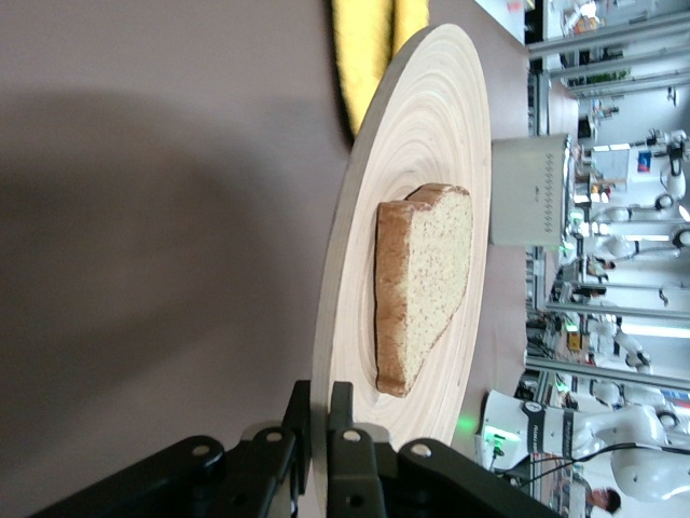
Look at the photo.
From where the picture was taken, the toast at (427, 281) is about 0.25 m away.
The distance from the camera to the point at (70, 403) comes out to 0.22 m.
The point at (231, 105) sits deeper in the scene than the point at (54, 366), by 0.10 m.
